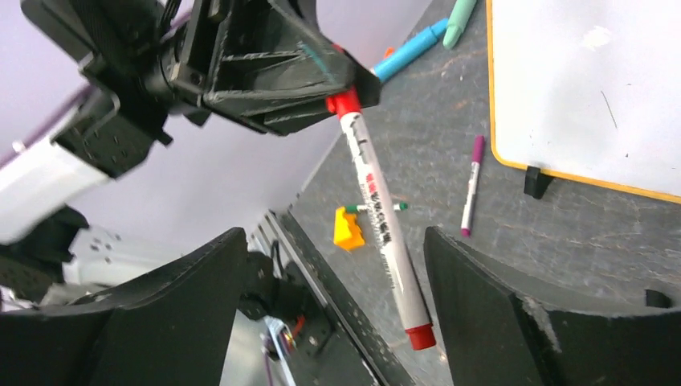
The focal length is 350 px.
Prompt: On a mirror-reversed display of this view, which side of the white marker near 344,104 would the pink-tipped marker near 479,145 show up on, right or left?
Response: left

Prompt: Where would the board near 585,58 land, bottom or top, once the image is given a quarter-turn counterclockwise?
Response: top

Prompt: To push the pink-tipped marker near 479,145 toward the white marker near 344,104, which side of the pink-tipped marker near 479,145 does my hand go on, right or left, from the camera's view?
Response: right

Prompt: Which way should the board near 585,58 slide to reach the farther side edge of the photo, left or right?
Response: left

